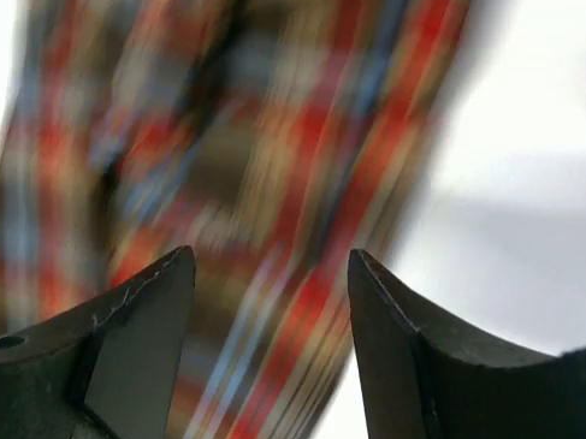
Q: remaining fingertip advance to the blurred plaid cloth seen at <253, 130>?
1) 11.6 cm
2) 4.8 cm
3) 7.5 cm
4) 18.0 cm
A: 1) 11.6 cm
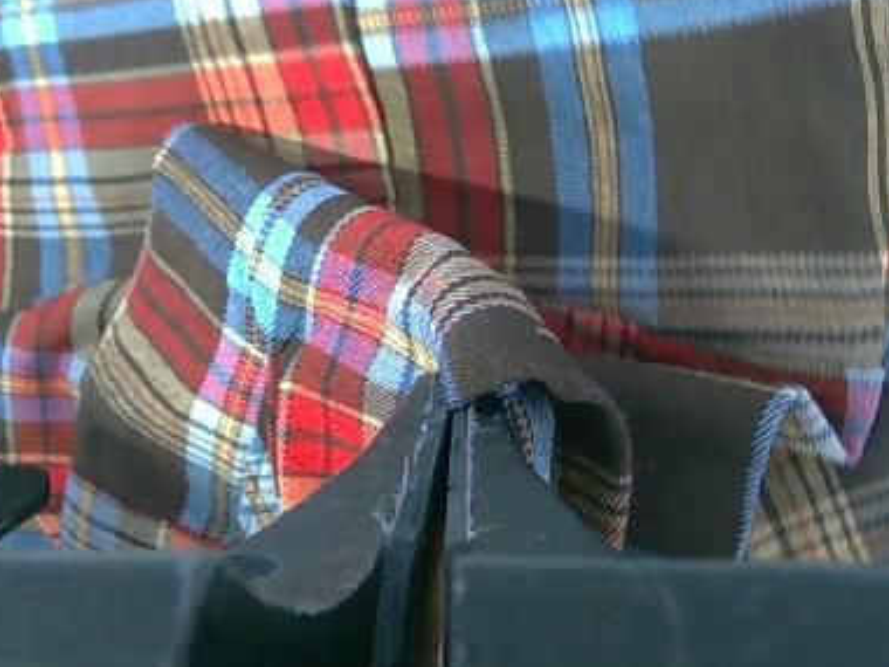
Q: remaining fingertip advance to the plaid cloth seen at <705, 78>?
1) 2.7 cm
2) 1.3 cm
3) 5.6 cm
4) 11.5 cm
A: 3) 5.6 cm
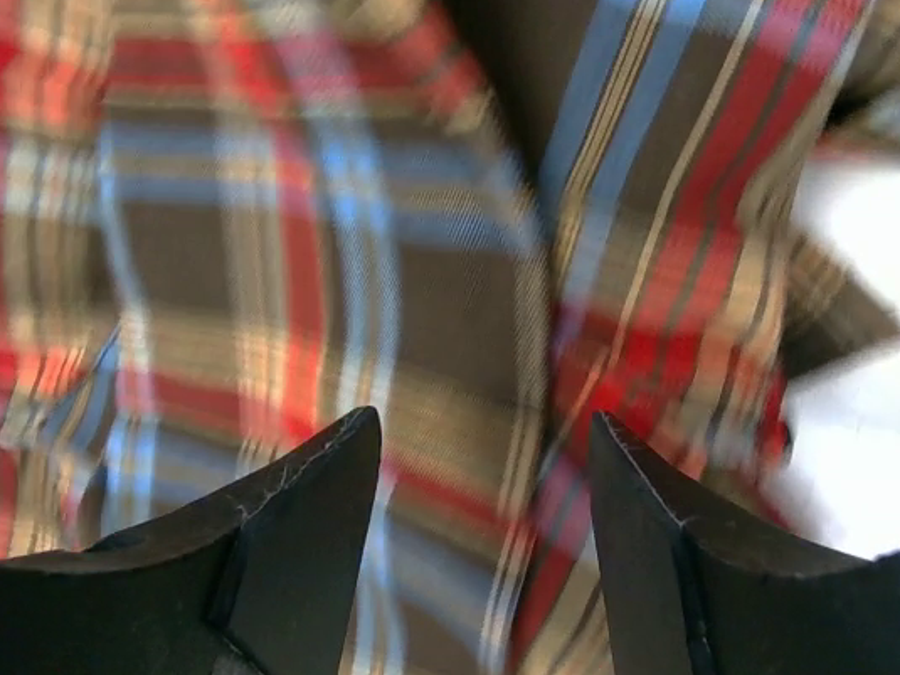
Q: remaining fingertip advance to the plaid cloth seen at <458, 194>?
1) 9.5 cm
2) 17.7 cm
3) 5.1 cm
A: 3) 5.1 cm
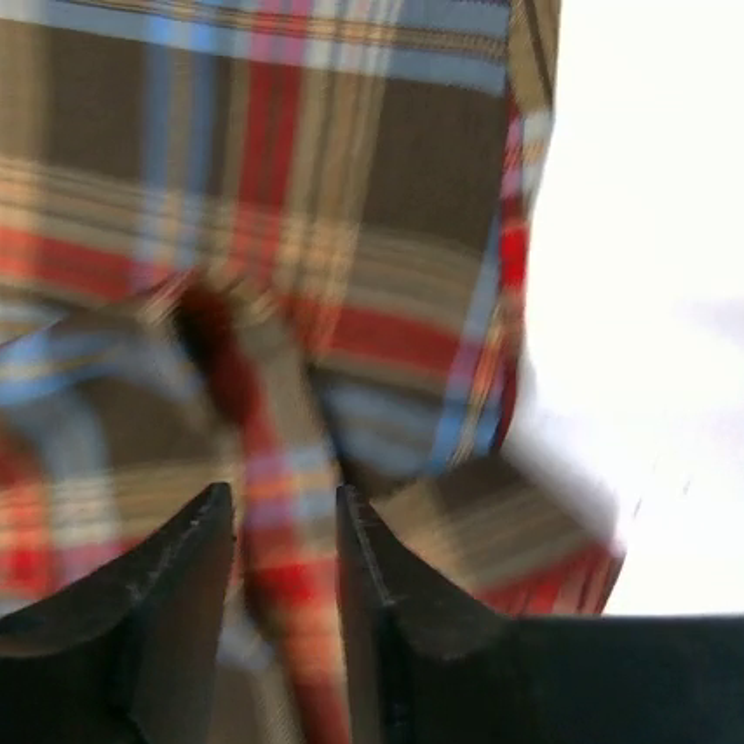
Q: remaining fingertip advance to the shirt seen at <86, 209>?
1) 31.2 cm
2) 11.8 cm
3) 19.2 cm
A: 2) 11.8 cm
